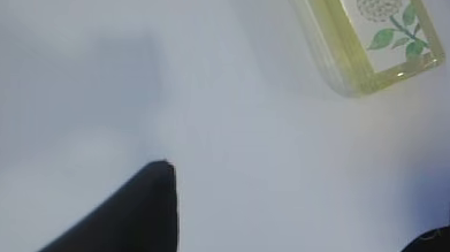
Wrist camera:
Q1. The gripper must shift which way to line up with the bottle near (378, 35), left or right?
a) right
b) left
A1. a)

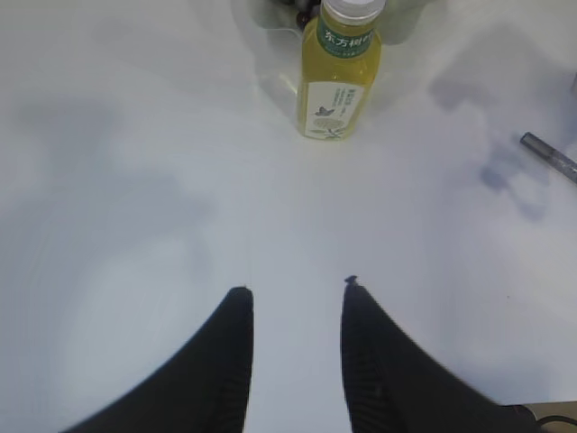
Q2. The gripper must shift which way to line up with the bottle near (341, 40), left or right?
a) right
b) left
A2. a)

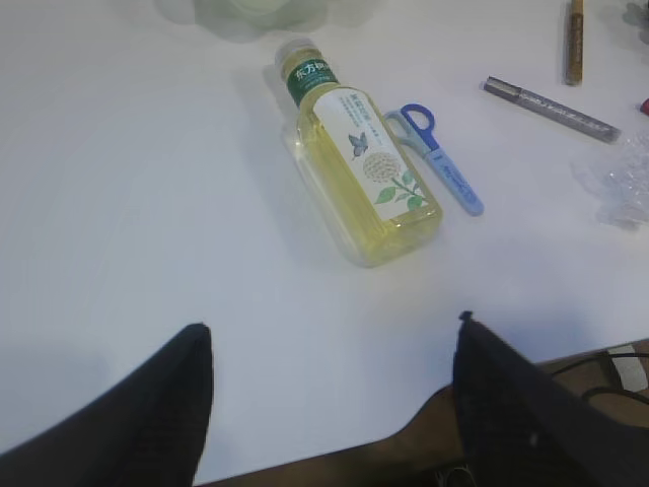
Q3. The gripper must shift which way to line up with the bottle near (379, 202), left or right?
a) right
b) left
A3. a)

